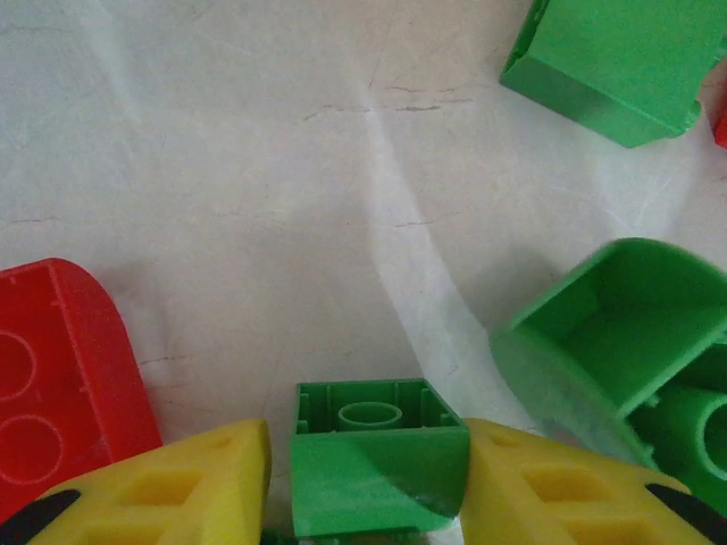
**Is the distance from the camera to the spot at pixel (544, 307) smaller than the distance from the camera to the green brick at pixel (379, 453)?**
no

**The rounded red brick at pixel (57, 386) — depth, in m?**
0.080

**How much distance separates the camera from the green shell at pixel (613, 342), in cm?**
9.1

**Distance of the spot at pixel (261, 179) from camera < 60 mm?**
no

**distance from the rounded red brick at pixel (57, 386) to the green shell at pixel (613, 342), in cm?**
10.8

